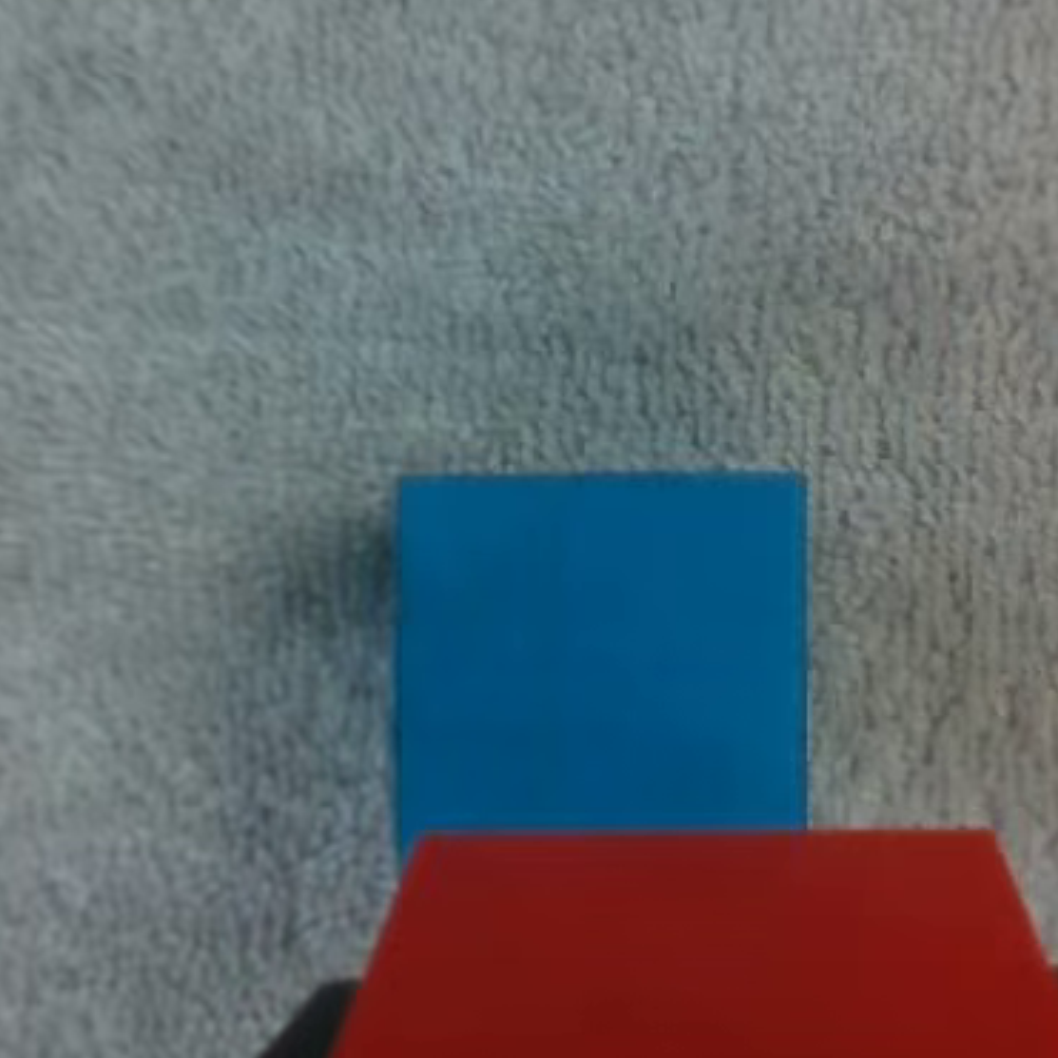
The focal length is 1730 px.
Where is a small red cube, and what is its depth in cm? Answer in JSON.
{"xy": [717, 1039], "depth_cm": 9.2}
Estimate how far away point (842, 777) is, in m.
0.21
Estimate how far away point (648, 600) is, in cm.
17.0
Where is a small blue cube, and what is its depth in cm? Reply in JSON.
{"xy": [600, 651], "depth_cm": 17.0}
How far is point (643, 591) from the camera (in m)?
0.17
